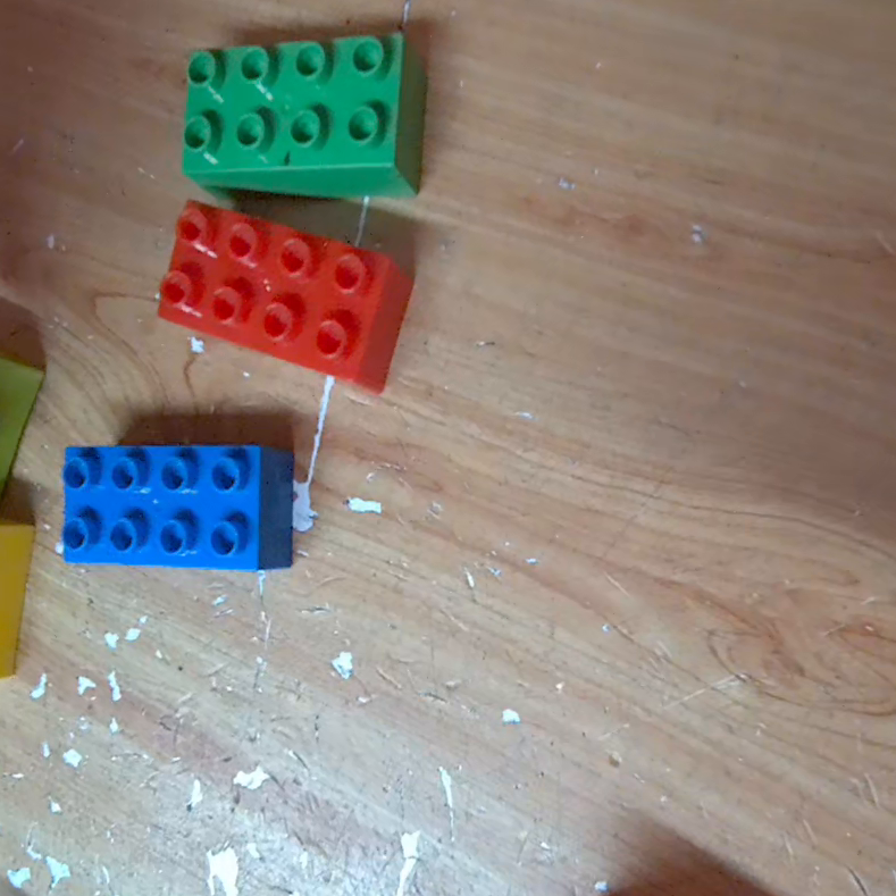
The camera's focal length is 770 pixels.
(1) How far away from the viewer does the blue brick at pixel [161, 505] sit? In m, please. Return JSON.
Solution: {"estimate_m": 0.218}
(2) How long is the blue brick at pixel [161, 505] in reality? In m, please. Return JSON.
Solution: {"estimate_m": 0.068}
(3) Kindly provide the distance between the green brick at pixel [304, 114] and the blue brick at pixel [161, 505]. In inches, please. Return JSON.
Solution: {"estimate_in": 4.2}
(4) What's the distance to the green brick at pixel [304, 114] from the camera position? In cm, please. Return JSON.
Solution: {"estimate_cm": 20.0}
